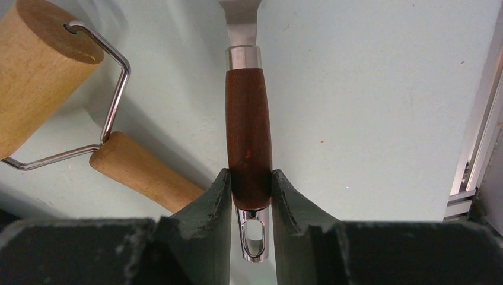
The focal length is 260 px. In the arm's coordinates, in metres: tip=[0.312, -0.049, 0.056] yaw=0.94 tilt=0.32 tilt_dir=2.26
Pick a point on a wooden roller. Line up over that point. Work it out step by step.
Wooden roller: at (51, 57)
Going straight down, the gripper lands at: (252, 173)
Gap right in the image: about -0.091 m
Gap up in the image: about 0.067 m
Image right, in the arm's axes = (cos(yaw), sin(yaw)) = (cos(0.94), sin(0.94)) = (0.590, 0.808)
Image up, in the arm's axes = (-sin(yaw), cos(yaw)) = (-0.808, 0.590)
Move = gap right * image right + gap up * image up = -0.091 * (0.590, 0.808) + 0.067 * (-0.808, 0.590) = (-0.108, -0.034) m
Target = tip + move = (0.312, -0.049) + (-0.108, -0.034) = (0.204, -0.083) m
Distance to move = sqrt((-0.108)^2 + (-0.034)^2) = 0.113 m
Already lined up (within 0.02 m)? 0.113 >= 0.02, so no
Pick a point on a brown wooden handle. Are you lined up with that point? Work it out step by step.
Brown wooden handle: at (247, 112)
Going straight down, the gripper lands at: (252, 173)
Gap right in the image: about -0.002 m
Gap up in the image: about 0.040 m
Image right, in the arm's axes = (cos(yaw), sin(yaw)) = (cos(0.94), sin(0.94)) = (0.590, 0.808)
Image up, in the arm's axes = (-sin(yaw), cos(yaw)) = (-0.808, 0.590)
Move = gap right * image right + gap up * image up = -0.002 * (0.590, 0.808) + 0.040 * (-0.808, 0.590) = (-0.034, 0.022) m
Target = tip + move = (0.312, -0.049) + (-0.034, 0.022) = (0.278, -0.027) m
Distance to move = sqrt((-0.034)^2 + 0.022^2) = 0.040 m
Lined up (within 0.02 m)? 0.040 >= 0.02, so no
